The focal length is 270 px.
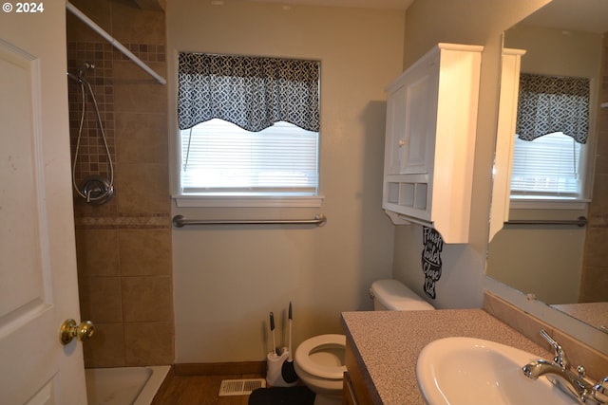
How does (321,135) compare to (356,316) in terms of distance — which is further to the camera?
(321,135)

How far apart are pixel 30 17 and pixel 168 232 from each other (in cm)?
133

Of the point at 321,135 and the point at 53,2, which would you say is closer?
the point at 53,2

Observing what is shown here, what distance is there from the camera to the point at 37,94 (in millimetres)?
639

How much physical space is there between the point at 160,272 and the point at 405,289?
155 cm

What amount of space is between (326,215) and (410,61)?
43.7 inches

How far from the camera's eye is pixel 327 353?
5.50 feet

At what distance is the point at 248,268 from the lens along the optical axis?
1.84 meters

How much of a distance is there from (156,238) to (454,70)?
186 cm

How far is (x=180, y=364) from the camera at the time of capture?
1.85 meters

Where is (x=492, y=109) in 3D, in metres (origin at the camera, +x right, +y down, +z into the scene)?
(0.72, -0.35, 1.03)

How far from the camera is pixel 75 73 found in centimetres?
163

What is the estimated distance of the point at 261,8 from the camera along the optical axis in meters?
1.69

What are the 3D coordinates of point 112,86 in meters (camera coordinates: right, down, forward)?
(-1.17, -0.71, 1.66)

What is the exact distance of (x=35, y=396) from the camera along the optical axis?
619mm

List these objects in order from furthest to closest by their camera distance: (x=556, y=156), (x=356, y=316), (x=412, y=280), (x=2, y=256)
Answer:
(x=412, y=280) → (x=356, y=316) → (x=556, y=156) → (x=2, y=256)

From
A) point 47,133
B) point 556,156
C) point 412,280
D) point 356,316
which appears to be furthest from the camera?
point 412,280

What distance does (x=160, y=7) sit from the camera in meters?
1.59

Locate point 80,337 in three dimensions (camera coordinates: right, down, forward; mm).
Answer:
(-603, 364, 730)

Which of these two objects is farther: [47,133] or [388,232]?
[388,232]

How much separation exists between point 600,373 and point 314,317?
1455 mm

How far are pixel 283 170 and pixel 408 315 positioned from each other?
1.16 metres

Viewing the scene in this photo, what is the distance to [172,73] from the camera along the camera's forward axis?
1.69 m
